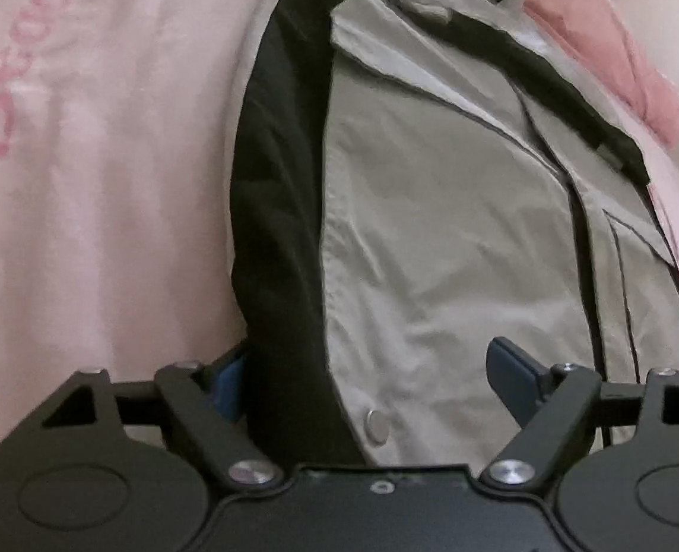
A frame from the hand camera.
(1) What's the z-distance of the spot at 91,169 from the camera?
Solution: roughly 14.6 centimetres
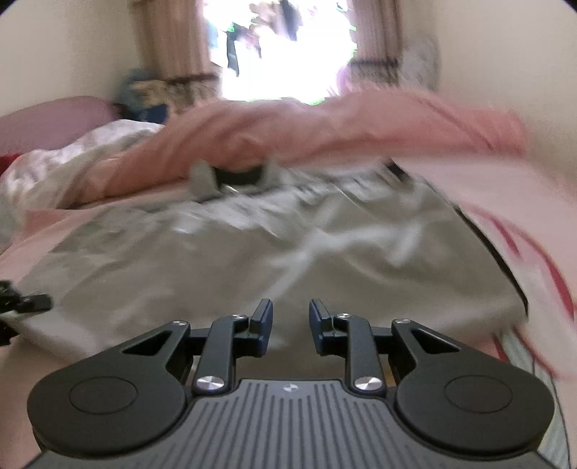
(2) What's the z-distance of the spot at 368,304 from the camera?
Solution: roughly 20.4 centimetres
